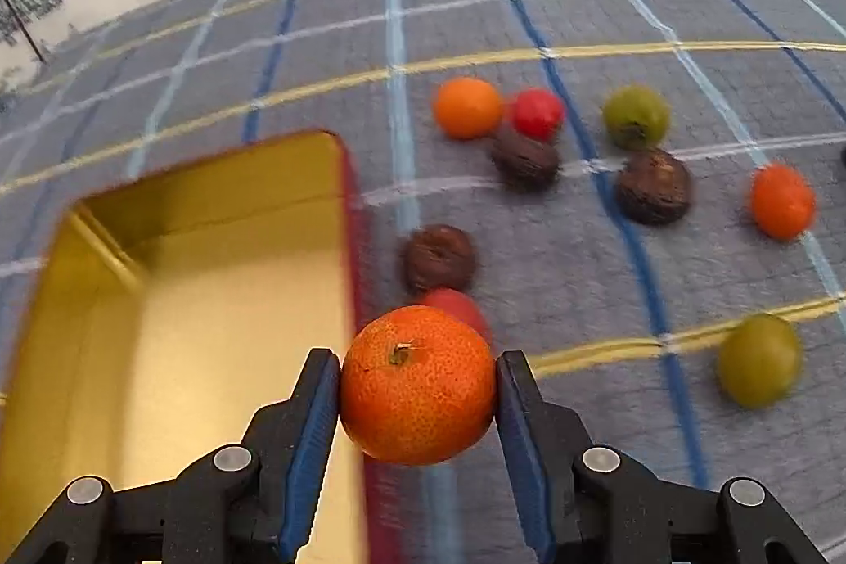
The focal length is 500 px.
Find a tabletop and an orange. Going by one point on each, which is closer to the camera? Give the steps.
Tabletop: at (658, 22), depth ≈ 34.1 cm
Orange: at (418, 386), depth ≈ 10.2 cm
Compare the depths: 10.2 < 34.1
Answer: orange
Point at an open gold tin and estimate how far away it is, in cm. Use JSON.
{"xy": [216, 333], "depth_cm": 23.2}
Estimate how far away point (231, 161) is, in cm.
24.3
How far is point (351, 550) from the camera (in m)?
0.161
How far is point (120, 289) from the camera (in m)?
0.262
